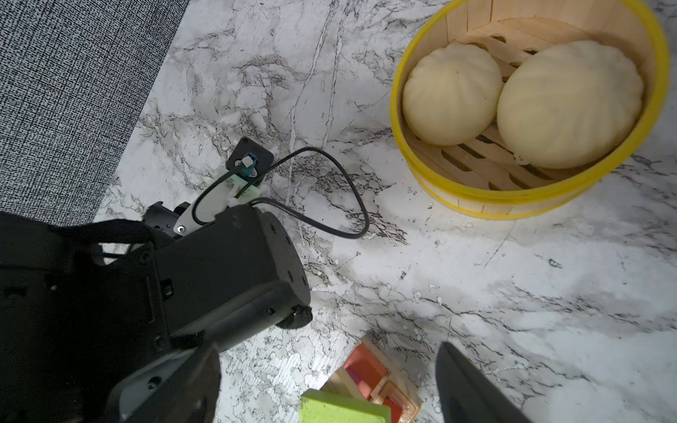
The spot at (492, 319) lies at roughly 228 millimeters from the camera.
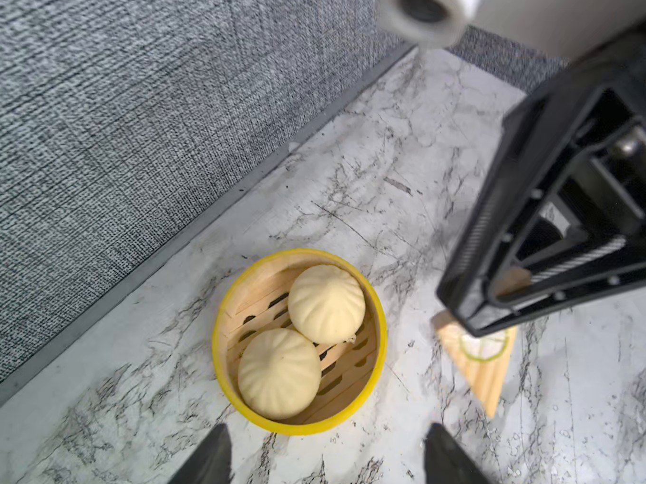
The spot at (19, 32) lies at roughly 235 millimeters from the camera.
